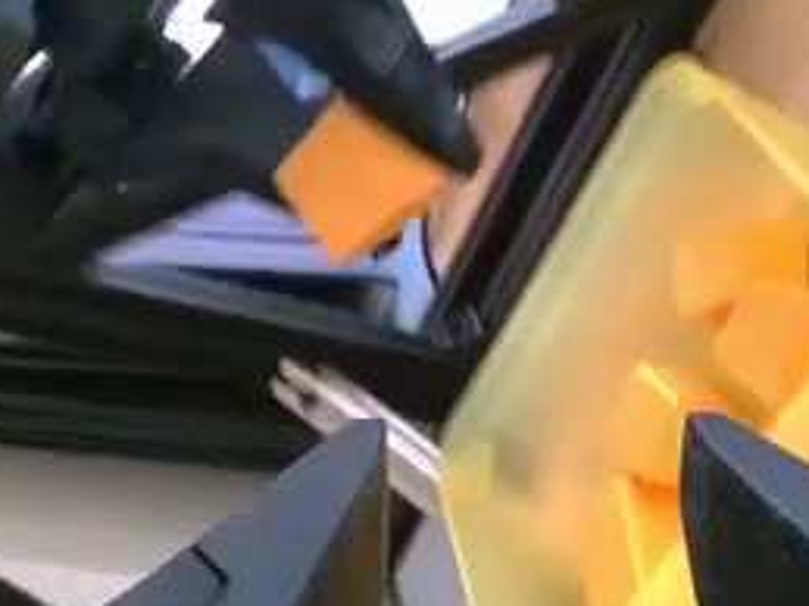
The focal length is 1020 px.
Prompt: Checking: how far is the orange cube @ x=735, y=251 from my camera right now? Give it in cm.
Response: That's 32 centimeters.

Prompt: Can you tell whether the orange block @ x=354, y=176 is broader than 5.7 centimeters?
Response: no

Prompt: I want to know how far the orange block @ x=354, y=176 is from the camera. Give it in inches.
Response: About 10 inches from the camera.

